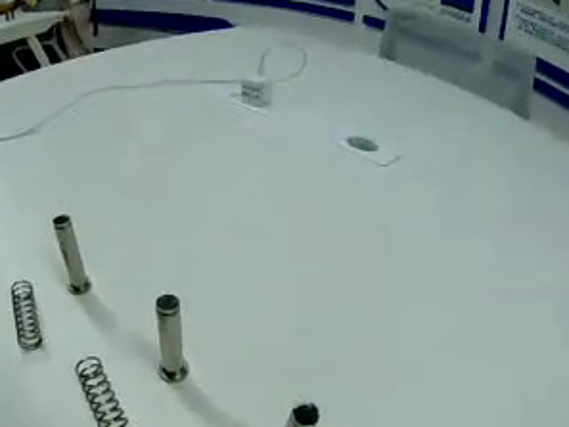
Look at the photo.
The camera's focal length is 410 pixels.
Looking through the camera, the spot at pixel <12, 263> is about 10.0 in away.
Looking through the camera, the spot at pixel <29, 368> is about 7.4 in away.
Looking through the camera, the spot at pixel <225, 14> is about 106.9 in away.
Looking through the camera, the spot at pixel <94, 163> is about 15.3 in away.
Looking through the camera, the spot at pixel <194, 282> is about 10.6 in away.
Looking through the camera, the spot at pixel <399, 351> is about 9.6 in away.
